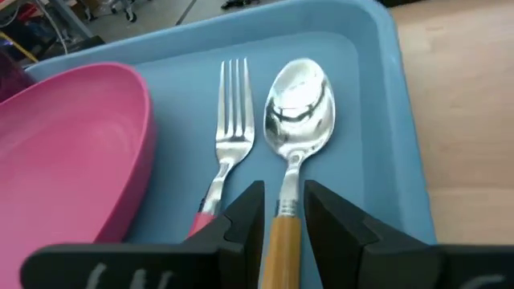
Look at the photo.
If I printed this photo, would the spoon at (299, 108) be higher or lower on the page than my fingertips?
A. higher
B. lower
A
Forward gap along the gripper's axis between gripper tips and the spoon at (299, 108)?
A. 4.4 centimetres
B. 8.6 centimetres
A
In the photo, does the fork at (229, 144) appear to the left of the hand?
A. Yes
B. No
A
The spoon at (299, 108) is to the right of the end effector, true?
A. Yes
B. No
A
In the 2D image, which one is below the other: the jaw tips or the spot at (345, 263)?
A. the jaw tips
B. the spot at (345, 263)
B
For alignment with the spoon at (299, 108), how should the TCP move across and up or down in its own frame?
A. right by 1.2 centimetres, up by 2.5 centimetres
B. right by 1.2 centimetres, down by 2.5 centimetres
A
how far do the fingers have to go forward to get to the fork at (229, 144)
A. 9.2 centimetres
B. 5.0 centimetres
B
